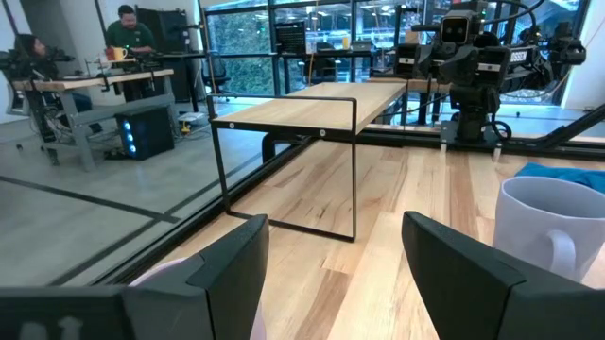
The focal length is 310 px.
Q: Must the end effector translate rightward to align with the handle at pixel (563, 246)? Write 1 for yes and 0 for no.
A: 1
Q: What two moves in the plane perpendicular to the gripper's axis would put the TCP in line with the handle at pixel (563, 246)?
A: right 19.5 cm / down 8.2 cm
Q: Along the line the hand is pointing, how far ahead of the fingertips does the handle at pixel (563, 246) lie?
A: 11.2 cm
